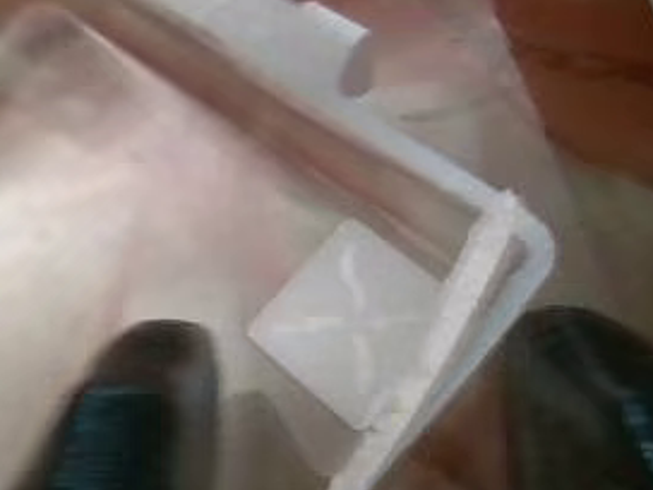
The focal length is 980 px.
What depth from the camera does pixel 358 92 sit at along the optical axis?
117mm

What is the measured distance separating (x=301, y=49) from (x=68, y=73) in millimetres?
41

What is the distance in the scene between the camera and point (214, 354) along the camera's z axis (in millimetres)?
107

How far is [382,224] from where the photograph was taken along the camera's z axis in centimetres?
11.8

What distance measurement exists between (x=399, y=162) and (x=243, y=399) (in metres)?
0.033

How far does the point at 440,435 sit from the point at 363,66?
43mm

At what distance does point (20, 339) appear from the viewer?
0.402 feet

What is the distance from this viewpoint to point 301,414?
110mm

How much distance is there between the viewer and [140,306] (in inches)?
4.75

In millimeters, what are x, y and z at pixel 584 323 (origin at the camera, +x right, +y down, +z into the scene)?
(26, 8, 101)

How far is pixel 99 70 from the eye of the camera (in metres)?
0.137

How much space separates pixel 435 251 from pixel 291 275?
0.057 ft

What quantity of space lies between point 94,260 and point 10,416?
0.88 inches

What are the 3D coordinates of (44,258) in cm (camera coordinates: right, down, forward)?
(-3.7, 0.2, 12.7)

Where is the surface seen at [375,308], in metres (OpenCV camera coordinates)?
(0.006, 0.007, 0.113)

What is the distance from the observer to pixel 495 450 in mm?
104

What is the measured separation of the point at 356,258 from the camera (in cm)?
11.7

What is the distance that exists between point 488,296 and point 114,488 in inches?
2.16
